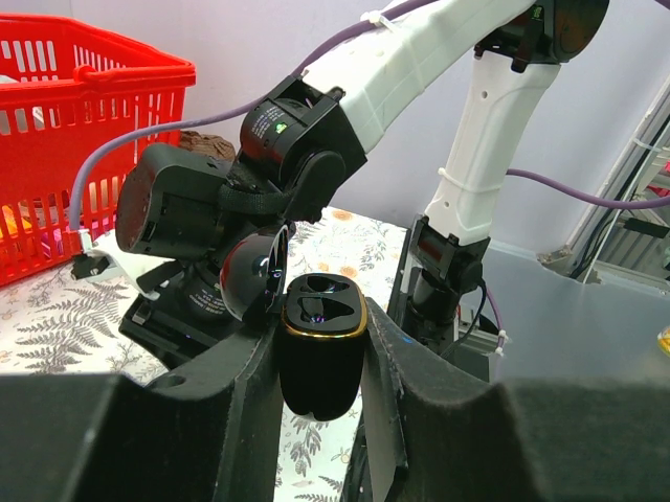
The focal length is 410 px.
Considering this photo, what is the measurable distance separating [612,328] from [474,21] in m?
0.552

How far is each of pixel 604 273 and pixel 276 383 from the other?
845mm

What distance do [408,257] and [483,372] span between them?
0.239 m

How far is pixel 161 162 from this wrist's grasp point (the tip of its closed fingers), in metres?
0.148

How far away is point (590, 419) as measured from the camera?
0.032m

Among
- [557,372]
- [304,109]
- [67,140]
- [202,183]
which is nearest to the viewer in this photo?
[202,183]

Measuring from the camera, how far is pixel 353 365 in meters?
0.113

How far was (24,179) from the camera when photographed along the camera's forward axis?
1.404 feet

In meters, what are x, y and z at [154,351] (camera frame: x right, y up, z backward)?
(-0.141, -0.079, -0.334)

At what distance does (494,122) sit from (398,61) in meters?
0.151

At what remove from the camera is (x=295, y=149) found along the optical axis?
25.8 centimetres

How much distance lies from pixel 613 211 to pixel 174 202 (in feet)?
2.338

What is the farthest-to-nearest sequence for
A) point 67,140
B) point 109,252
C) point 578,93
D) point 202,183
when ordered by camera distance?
point 578,93, point 67,140, point 109,252, point 202,183

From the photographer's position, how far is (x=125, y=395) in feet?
0.111

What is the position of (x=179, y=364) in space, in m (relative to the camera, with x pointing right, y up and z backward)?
(-0.125, -0.093, -0.346)

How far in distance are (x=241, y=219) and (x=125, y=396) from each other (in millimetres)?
251

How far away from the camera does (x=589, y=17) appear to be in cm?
32.7

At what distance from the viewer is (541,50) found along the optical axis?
1.108 ft

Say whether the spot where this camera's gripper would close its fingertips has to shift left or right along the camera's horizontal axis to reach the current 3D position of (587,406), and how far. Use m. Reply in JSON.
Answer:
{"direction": "right", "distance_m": 0.022}

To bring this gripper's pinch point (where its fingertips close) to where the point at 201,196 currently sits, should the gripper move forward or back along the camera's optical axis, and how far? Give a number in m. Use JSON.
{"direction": "forward", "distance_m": 0.106}

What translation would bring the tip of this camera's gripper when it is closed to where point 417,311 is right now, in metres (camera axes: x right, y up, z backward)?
(0.123, -0.058, -0.406)

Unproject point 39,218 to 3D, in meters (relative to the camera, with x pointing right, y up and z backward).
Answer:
(-0.335, 0.043, -0.473)

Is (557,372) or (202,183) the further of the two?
(557,372)

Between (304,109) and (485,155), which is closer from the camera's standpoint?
(304,109)

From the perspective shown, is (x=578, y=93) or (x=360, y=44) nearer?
(x=360, y=44)

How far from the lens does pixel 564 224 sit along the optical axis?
74.7cm

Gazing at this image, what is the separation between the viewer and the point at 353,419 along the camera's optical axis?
0.418m
